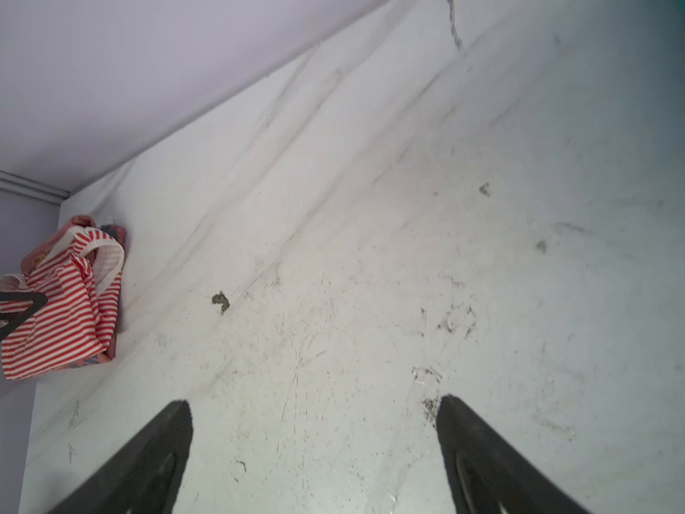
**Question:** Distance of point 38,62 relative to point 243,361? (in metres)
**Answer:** About 0.459 m.

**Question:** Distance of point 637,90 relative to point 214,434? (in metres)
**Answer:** About 0.467 m.

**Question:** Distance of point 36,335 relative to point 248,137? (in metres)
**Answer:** About 0.418 m.

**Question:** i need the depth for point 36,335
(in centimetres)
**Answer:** About 38.3 cm.

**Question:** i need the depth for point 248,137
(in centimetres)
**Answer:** About 36.9 cm.

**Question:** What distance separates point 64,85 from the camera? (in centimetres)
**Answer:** About 37.1 cm.

